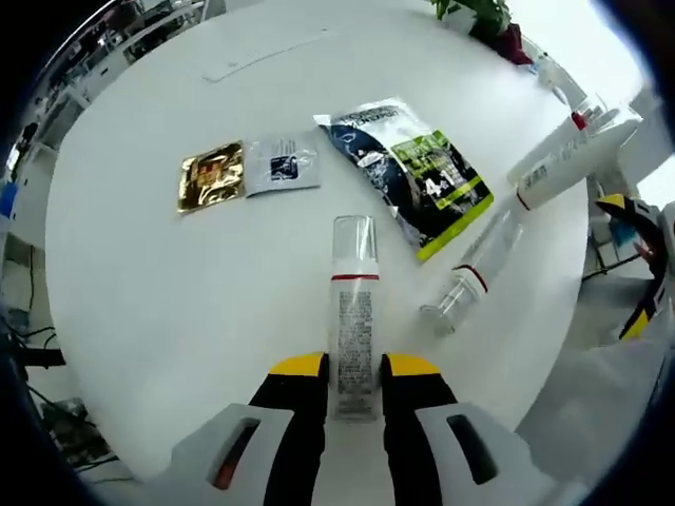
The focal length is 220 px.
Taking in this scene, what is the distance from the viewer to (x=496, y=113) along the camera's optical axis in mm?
242

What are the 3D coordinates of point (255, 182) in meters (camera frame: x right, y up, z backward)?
(-0.070, 0.057, -0.166)

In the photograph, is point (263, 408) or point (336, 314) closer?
point (263, 408)

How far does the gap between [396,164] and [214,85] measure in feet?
0.867

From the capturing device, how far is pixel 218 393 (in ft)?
0.407

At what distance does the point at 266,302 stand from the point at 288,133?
0.491 feet

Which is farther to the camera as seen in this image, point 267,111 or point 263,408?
point 267,111

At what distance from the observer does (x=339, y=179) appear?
0.175m

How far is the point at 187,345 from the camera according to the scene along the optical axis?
0.130 m

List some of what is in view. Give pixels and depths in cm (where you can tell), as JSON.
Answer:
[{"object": "gold foil sachet", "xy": [211, 176], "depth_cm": 16.5}, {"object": "round white table", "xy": [137, 274]}, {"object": "small silver-white sachet", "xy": [281, 167], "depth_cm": 17.1}, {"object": "red ring", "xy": [475, 276]}]

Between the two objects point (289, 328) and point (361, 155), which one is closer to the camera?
point (289, 328)

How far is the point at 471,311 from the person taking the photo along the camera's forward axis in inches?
6.25

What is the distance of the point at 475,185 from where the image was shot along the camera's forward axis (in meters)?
0.188

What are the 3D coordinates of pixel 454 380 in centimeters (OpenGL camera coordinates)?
(9.1, -10.3, -14.3)

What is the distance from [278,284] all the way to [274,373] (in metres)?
0.074

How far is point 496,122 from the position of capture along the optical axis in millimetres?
233

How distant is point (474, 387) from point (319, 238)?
0.183 meters

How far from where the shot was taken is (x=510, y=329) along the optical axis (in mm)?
158
